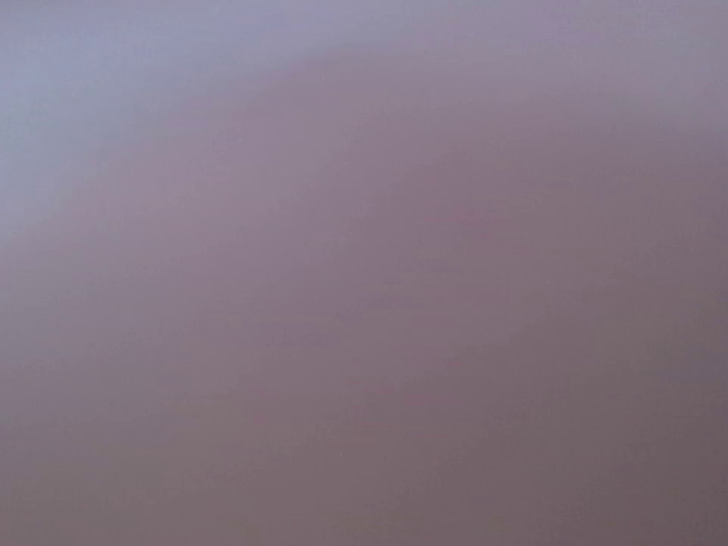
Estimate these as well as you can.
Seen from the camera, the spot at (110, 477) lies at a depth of 3.9 centimetres.
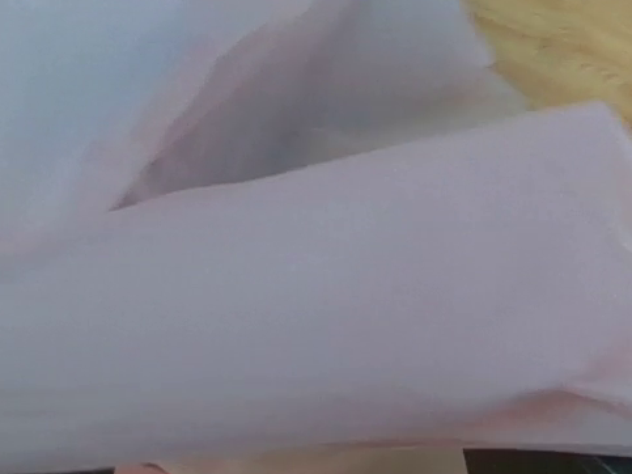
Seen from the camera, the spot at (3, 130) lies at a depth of 15.4 centimetres.
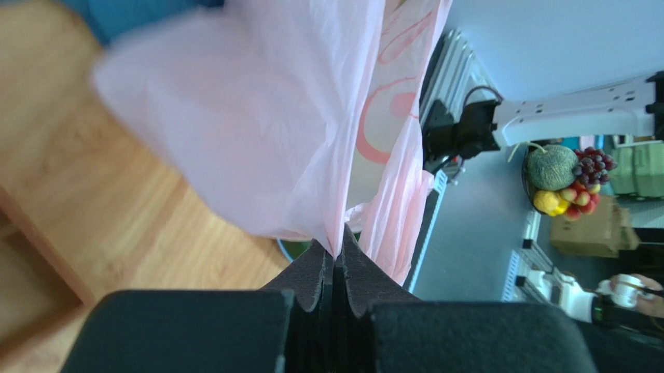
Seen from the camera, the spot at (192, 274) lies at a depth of 38.7 centimetres.
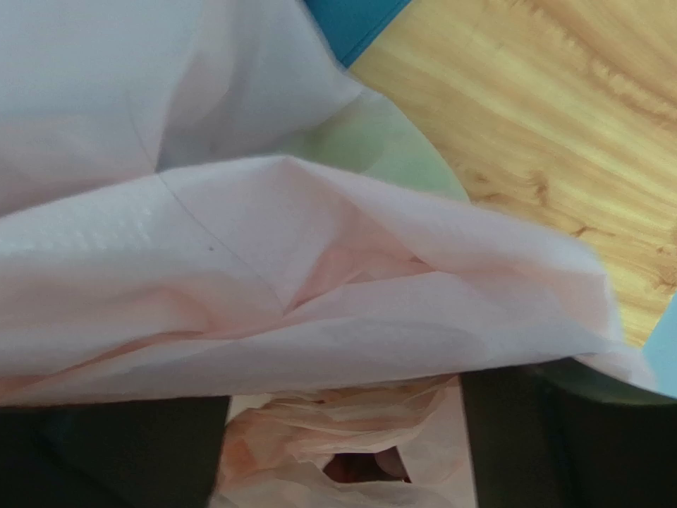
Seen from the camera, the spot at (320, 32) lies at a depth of 16.0 centimetres.
